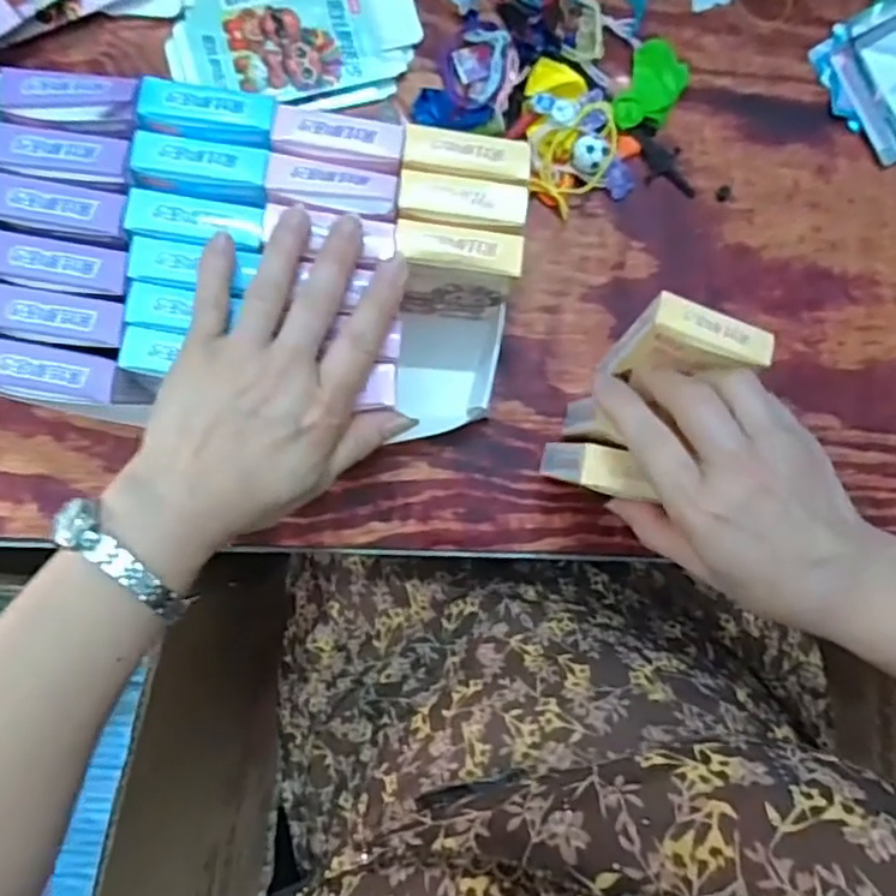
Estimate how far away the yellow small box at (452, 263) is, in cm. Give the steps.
Opposite edges: (396, 250), (524, 250)
Real size ~ 7.2 cm
Apparent size = 524 - 396 = 128 px
Focal length ~ 740 px
Distance = focal length * real size / apparent size = 740 * 7.2 / 128 = 41.6 cm
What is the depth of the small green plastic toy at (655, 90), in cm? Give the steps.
Opposite edges: (662, 38), (621, 131)
Real size ~ 6.6 cm
Apparent size = sqrt((662 - 621)**2 + (131 - 38)**2) = 102 px
Distance = focal length * real size / apparent size = 740 * 6.6 / 102 = 47.9 cm
